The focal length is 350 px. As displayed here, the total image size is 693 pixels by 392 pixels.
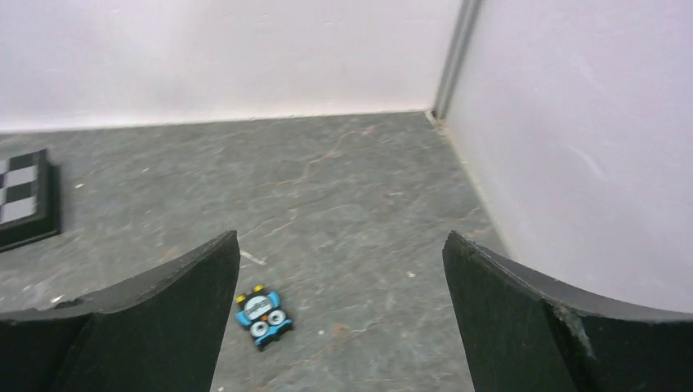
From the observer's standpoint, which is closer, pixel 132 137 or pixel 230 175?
pixel 230 175

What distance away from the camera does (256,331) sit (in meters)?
0.403

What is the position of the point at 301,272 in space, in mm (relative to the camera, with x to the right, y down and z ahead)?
(-58, 101, 476)

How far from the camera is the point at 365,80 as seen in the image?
70.4 cm

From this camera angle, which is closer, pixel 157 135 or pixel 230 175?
pixel 230 175

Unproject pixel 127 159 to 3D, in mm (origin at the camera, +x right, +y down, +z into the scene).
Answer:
(-374, -65, 604)

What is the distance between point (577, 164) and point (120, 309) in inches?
19.10

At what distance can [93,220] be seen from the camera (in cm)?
51.6

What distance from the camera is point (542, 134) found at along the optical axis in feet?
1.578

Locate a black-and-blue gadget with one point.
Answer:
[261, 317]

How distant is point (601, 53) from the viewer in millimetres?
381

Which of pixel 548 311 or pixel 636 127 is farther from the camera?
pixel 636 127

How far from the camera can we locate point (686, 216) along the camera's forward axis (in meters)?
0.310

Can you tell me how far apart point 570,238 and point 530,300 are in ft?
1.425

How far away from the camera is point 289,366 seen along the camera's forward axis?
1.302 ft

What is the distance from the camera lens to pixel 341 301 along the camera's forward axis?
17.79 inches

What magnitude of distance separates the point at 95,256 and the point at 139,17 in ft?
1.245

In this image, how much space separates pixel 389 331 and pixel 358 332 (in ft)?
0.124
